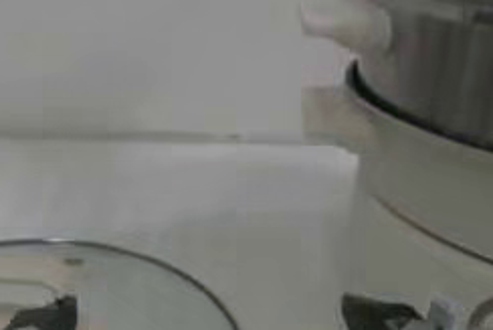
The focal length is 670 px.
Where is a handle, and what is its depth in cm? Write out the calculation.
Position in the image: (344, 17)
Endpoints: (302, 23), (390, 23)
Span in the image = 390 - 302 = 88 px
True span ≈ 4.7 cm
Distance from the camera = focal length * true span / span in the image = 670 * 4.7 / 88 = 35.8 cm
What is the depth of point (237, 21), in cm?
68.2
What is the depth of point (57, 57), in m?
0.706
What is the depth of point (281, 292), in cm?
46.1
